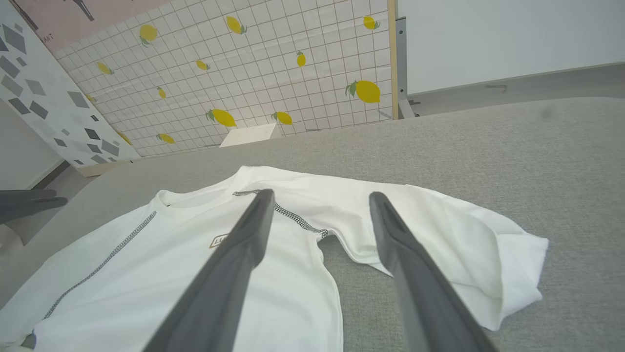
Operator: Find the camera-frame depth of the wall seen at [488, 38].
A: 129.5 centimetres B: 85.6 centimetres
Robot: B
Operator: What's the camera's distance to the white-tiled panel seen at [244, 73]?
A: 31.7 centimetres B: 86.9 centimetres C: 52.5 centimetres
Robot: B
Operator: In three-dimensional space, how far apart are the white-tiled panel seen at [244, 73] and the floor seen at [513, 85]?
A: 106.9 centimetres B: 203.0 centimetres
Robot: A
